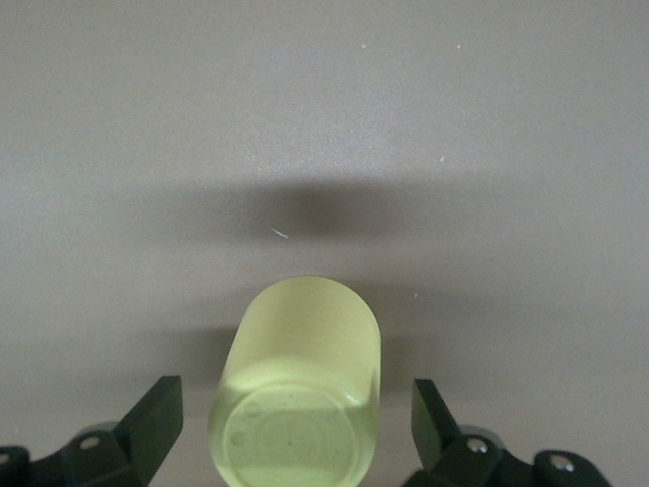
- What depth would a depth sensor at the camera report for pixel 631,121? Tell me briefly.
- Along the camera's viewing axis, pixel 631,121 is 7.4in out.
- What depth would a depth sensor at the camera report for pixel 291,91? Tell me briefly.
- Along the camera's viewing axis, pixel 291,91 is 7.5in out.
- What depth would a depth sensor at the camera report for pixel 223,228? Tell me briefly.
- Along the camera's viewing axis, pixel 223,228 is 7.9in out.
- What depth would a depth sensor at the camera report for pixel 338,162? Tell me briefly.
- Along the camera's viewing axis, pixel 338,162 is 7.6in out.
